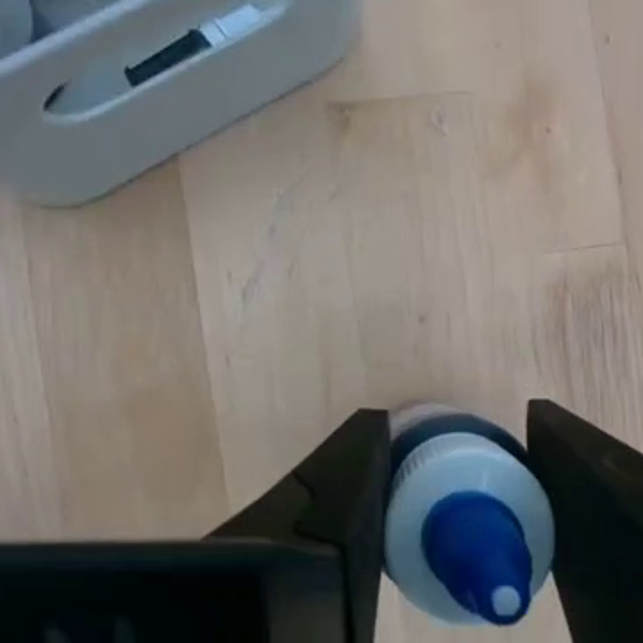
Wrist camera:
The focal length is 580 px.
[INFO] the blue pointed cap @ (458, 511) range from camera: 3 in
